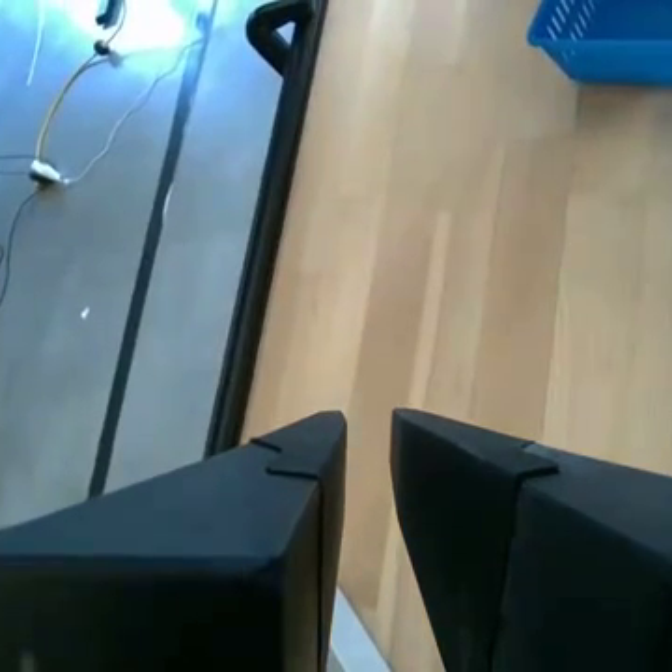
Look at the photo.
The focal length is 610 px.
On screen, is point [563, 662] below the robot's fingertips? yes
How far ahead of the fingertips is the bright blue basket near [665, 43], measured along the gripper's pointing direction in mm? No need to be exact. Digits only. 292
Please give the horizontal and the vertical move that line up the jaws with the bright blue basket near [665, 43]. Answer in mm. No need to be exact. right: 196; up: 101
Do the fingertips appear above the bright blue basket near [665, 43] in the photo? no
